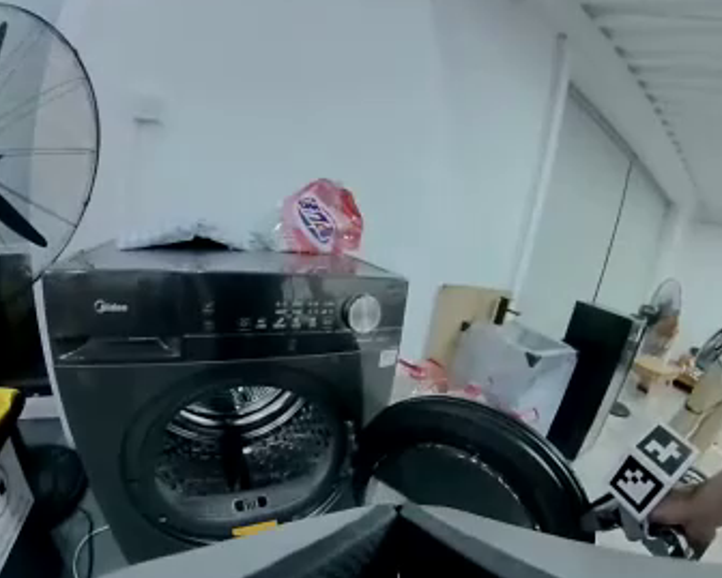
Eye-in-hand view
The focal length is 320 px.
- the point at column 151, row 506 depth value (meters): 0.48
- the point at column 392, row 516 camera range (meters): 0.09
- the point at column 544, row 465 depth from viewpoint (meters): 0.35
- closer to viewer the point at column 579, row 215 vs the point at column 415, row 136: point at column 415, row 136
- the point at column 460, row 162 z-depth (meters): 1.54
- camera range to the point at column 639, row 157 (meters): 2.63
